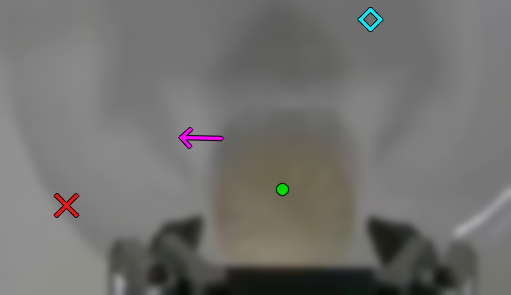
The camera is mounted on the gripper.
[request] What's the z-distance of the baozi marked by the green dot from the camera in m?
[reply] roughly 0.268 metres
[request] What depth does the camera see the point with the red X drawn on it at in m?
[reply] roughly 0.250 metres
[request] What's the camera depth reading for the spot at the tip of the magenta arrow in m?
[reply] roughly 0.256 metres
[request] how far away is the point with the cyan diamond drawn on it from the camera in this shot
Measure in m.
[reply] roughly 0.254 metres
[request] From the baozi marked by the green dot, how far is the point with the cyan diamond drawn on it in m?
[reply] roughly 0.116 metres
